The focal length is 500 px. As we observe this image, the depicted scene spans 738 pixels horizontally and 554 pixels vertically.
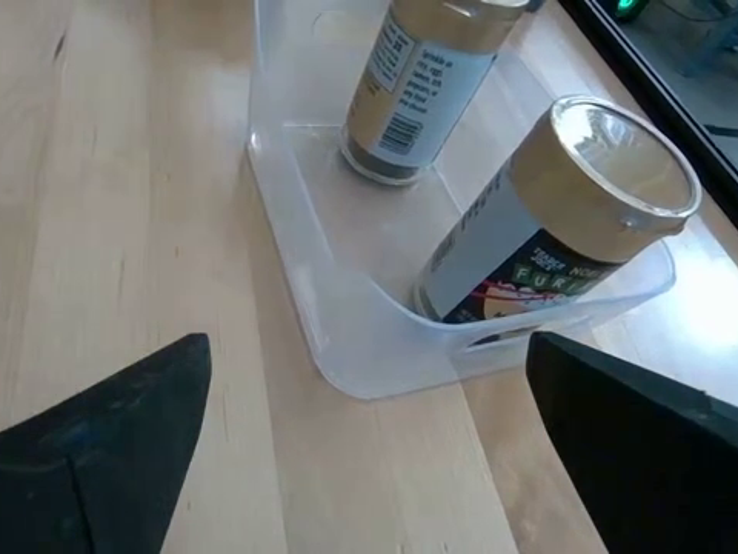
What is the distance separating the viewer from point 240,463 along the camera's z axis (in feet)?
0.615

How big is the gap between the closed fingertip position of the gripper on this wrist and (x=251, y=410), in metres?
0.109

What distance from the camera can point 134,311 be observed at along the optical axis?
0.677ft

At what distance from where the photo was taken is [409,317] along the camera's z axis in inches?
6.09

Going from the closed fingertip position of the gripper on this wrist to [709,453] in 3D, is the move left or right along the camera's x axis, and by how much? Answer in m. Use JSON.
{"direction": "right", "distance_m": 0.044}

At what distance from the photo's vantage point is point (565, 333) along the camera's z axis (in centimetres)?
28.9

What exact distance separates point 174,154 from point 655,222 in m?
0.225

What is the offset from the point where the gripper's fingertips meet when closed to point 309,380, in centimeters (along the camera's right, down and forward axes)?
(-2.6, 2.6, 10.8)

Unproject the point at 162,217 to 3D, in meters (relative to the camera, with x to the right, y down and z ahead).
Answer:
(-0.102, -0.029, 0.238)

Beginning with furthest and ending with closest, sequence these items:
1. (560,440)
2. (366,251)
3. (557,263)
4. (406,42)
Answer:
(366,251) > (406,42) > (557,263) > (560,440)

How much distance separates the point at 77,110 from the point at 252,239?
0.124 meters

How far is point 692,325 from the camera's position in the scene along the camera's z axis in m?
0.331

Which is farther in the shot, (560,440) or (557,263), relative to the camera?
(557,263)

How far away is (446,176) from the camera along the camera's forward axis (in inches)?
13.07

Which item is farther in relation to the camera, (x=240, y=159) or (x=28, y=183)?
(x=240, y=159)

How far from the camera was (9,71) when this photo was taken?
0.258 metres

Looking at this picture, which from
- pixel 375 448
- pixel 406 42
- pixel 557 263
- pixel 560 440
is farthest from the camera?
pixel 406 42

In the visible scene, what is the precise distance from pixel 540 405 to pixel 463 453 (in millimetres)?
127

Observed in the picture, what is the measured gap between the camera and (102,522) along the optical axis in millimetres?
60

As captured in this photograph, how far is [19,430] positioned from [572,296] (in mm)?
190

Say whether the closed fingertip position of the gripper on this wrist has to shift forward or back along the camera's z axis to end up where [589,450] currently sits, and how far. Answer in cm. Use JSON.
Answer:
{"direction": "back", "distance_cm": 1.8}

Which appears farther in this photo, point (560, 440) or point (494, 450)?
point (494, 450)

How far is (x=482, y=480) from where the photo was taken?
22.0 cm

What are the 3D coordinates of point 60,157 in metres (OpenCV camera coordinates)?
(-0.155, -0.060, 0.237)

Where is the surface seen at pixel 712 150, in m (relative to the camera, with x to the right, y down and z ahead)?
(0.280, -0.104, 0.436)

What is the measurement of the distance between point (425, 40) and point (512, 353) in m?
0.148

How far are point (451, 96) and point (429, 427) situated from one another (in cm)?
15.7
